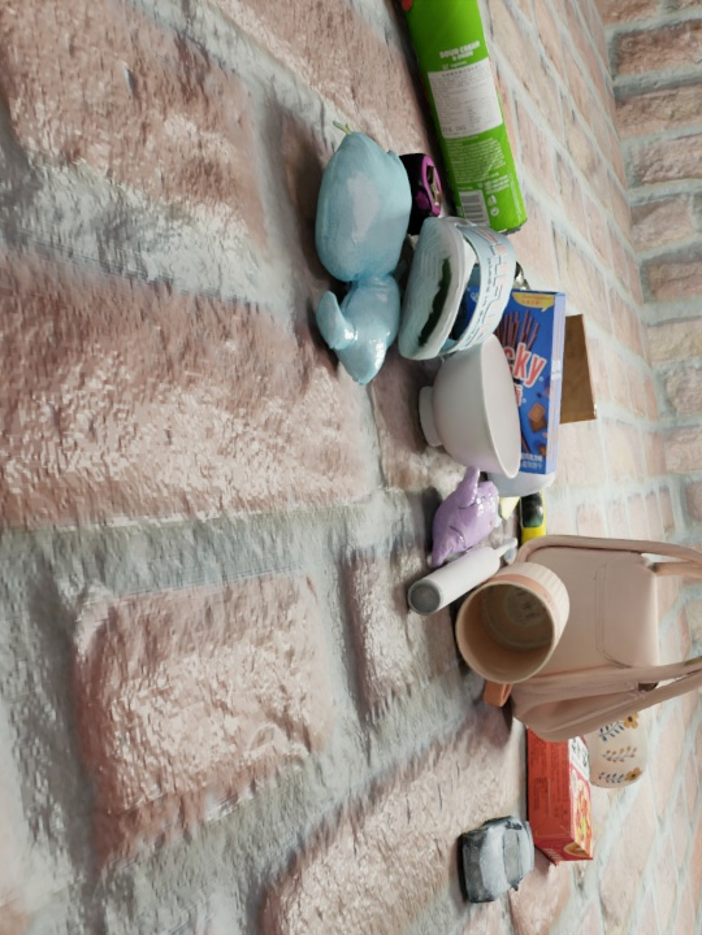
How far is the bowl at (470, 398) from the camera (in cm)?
96.7
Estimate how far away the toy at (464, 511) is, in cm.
96.3
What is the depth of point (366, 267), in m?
0.77
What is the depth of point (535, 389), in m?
1.07
